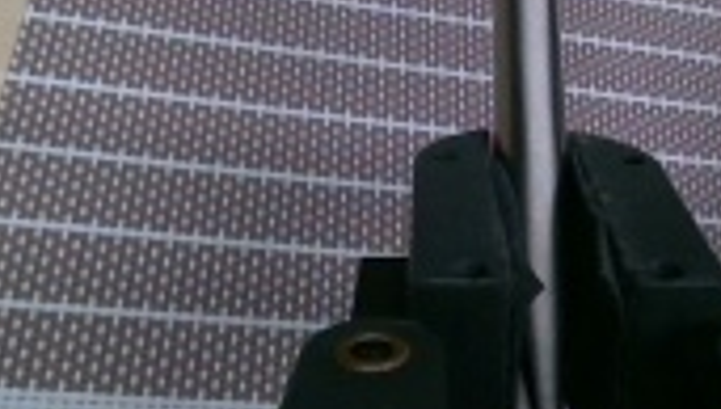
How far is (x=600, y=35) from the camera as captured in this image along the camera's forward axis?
180 mm

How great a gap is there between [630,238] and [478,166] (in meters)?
0.020

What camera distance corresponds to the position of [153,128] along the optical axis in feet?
0.499

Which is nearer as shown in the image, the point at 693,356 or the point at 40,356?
the point at 693,356

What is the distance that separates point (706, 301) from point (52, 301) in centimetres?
9.6

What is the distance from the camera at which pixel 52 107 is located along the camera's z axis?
5.94 inches

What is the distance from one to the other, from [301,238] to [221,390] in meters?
0.027

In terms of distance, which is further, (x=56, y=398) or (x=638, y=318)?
(x=56, y=398)

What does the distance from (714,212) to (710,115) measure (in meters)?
0.022

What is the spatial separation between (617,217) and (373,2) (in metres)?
0.098

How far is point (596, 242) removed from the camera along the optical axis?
0.085 meters

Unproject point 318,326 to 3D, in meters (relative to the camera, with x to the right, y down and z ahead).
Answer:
(-0.006, 0.019, 0.142)

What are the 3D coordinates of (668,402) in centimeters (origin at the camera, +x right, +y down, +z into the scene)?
(2.7, 1.7, 7.8)

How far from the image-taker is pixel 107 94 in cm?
15.4

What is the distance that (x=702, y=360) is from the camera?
75mm

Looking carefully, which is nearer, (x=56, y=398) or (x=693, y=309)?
(x=693, y=309)

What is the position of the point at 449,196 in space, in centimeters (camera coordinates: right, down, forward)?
(0.9, -0.1, 9.0)

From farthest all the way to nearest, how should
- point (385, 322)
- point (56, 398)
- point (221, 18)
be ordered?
point (221, 18), point (56, 398), point (385, 322)

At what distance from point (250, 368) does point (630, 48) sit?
0.100 meters

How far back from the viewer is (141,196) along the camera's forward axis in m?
0.146

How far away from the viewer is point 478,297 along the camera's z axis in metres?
0.077

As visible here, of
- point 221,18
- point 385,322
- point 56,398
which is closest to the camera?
point 385,322

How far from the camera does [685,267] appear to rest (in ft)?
0.256
